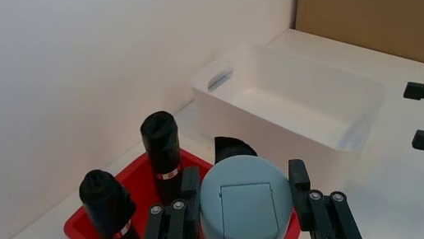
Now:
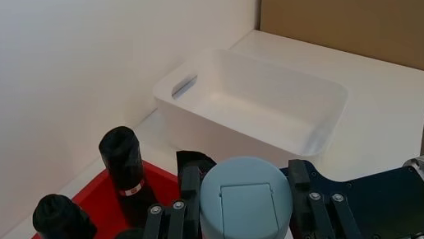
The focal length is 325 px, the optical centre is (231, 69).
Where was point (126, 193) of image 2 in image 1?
[164, 176]
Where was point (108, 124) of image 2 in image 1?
[146, 113]
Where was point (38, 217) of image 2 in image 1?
[84, 189]
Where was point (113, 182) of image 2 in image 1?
[151, 165]
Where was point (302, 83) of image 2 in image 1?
[339, 80]
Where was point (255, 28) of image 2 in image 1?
[291, 27]
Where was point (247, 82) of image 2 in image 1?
[282, 77]
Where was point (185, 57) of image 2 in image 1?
[221, 51]
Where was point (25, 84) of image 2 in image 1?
[73, 68]
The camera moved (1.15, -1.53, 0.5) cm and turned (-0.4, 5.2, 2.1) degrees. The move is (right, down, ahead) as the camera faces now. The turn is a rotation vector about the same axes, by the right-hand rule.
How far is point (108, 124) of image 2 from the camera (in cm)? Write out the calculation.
In image 1: (146, 113)
Lens distortion: small
With the camera's turn undone = (146, 113) rotated by (0.4, -5.2, -2.1) degrees = (115, 116)
Disparity in y = 116 − 124 = -8 px, too small to triangulate
Depth ≈ 58.1 cm
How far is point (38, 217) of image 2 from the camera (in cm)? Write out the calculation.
In image 1: (84, 189)
Lens distortion: small
With the camera's turn undone = (84, 189) rotated by (0.4, -5.2, -2.1) degrees = (52, 198)
Disparity in y = 198 − 217 = -19 px
Pixels from centre = 198 − 69 = 129 px
Depth = (focal length × move down − pixels from centre × move ahead) / disparity = (325 × (-1.53) − 129 × 0.5) / (-19) = (-497.25 − 64.5) / (-19) = -561.75 / (-19) = 29.6 cm
